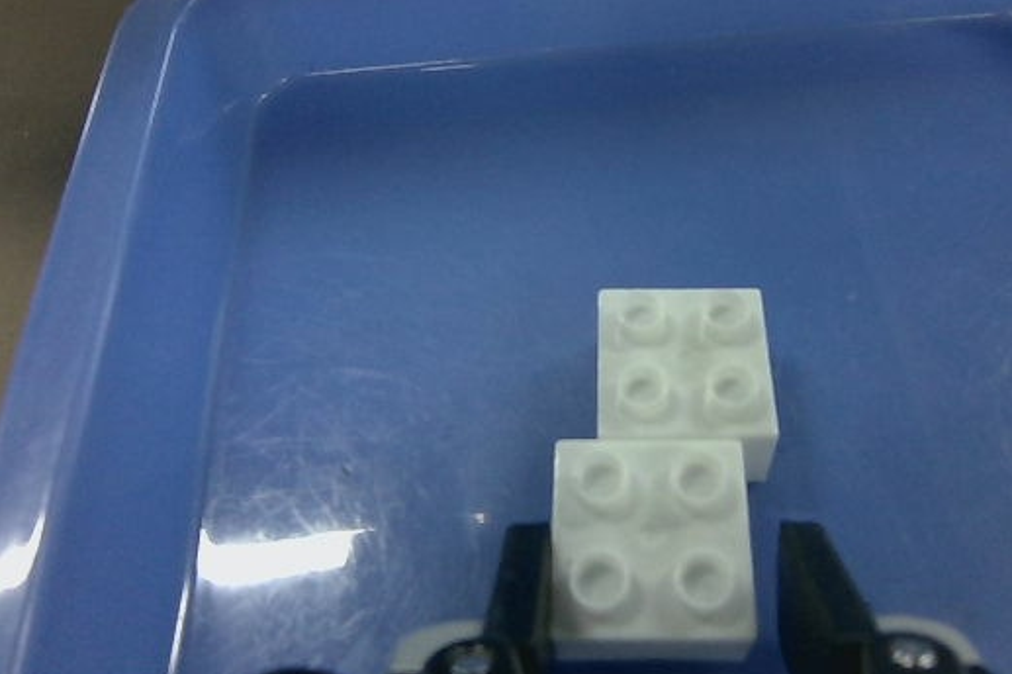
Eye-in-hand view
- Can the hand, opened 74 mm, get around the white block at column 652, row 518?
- yes
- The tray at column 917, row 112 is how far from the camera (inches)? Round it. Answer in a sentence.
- The tray at column 917, row 112 sits 9 in from the camera.
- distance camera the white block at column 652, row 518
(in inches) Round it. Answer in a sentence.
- Relative to the camera, the white block at column 652, row 518 sits at a depth of 6 in.
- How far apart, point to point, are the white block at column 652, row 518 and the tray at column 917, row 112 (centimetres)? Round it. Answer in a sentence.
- The straight-line distance between the white block at column 652, row 518 and the tray at column 917, row 112 is 14 cm.
